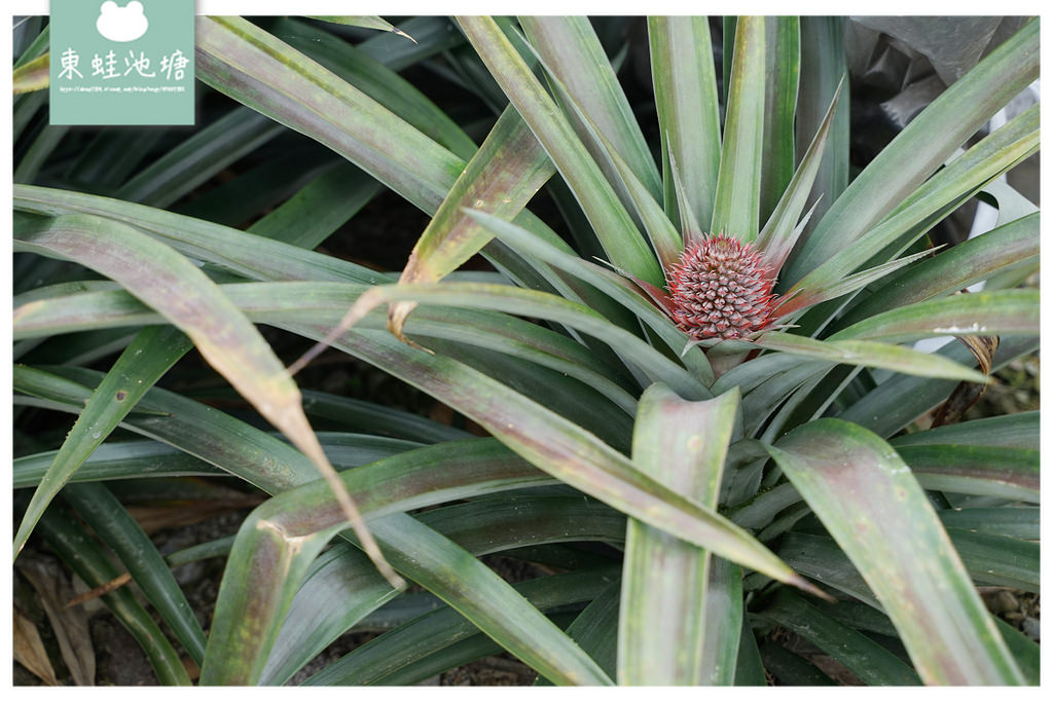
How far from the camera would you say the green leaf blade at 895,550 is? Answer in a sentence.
The range from the camera to the green leaf blade at 895,550 is 65.1 centimetres.
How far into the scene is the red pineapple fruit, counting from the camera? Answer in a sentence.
In this image, the depth of the red pineapple fruit is roughly 76.9 centimetres.
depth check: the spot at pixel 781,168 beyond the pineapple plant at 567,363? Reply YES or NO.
YES
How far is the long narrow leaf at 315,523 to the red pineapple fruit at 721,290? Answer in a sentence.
The segment joining the long narrow leaf at 315,523 and the red pineapple fruit at 721,290 has a length of 30.0 centimetres.
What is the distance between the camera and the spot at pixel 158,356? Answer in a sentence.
The z-distance from the camera to the spot at pixel 158,356 is 83.8 centimetres.
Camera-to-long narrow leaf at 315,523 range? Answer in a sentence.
The depth of the long narrow leaf at 315,523 is 72.1 centimetres.
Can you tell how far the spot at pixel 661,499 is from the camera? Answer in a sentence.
From the lens, the spot at pixel 661,499 is about 65.2 centimetres away.
